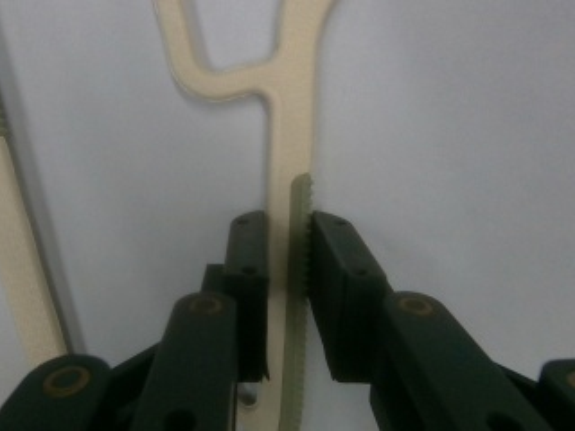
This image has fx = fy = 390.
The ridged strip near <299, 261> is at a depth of 9.1 centimeters.
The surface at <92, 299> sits 11.0 centimeters from the camera.
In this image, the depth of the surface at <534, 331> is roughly 12.2 centimeters.
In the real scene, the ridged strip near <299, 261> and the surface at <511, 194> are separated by 6.6 centimeters, point to point.
